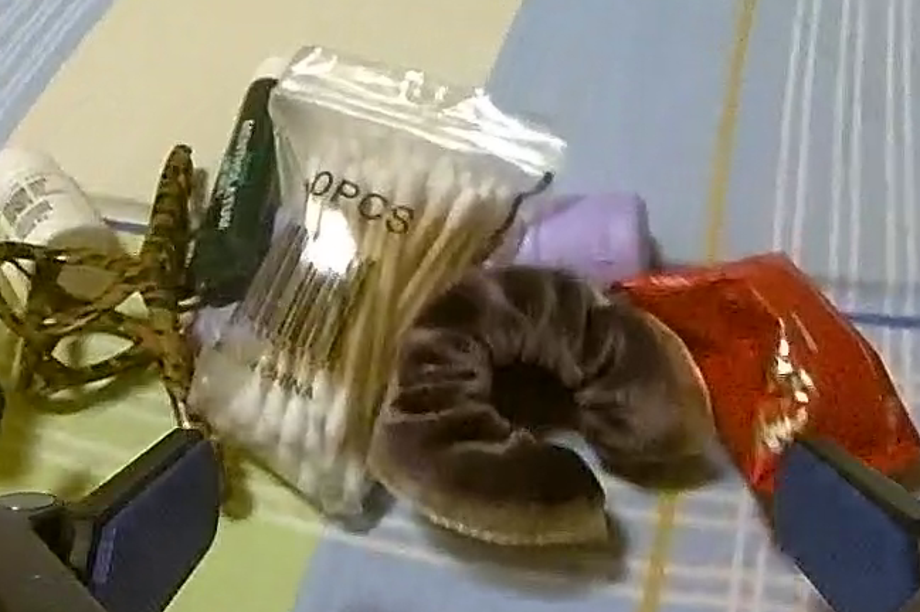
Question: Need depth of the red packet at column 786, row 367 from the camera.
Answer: 18.9 cm.

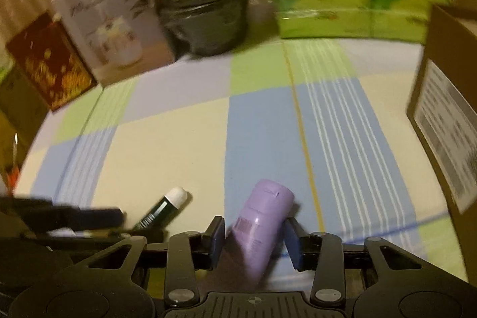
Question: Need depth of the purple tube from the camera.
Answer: 13.0 cm.

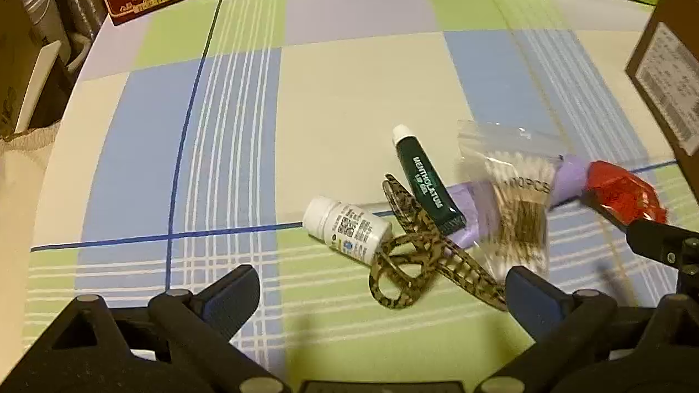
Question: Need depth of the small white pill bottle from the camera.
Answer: 21.4 cm.

